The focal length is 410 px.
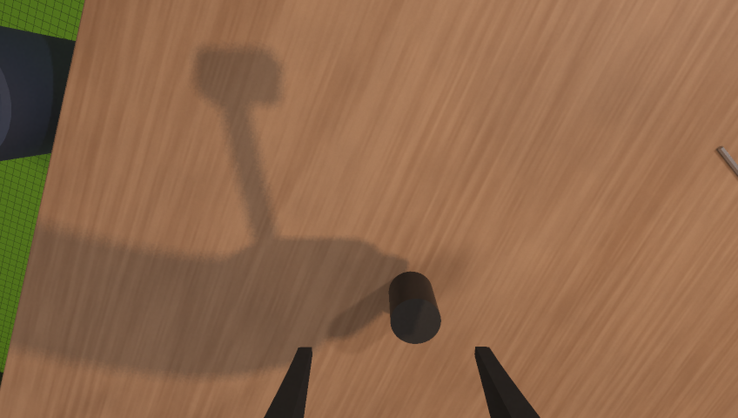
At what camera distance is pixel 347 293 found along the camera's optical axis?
287 millimetres

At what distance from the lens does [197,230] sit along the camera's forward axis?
27.8 cm

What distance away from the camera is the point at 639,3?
236 millimetres

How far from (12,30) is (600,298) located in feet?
1.439

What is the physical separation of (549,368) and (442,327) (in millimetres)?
87

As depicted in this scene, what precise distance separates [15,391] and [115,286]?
0.129 meters

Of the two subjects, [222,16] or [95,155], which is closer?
[222,16]

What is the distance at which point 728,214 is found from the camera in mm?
267

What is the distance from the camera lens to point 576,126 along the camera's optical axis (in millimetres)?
255

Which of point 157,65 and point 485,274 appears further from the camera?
point 485,274

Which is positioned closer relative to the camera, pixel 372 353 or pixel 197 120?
pixel 197 120

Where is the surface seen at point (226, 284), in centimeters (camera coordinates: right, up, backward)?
(-10.1, -5.3, -28.8)

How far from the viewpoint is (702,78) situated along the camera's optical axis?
0.246 metres

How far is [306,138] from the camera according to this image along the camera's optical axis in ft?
0.854

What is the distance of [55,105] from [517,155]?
311mm

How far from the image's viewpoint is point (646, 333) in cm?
29.1

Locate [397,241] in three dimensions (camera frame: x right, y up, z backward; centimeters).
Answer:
(1.9, -2.2, -27.7)
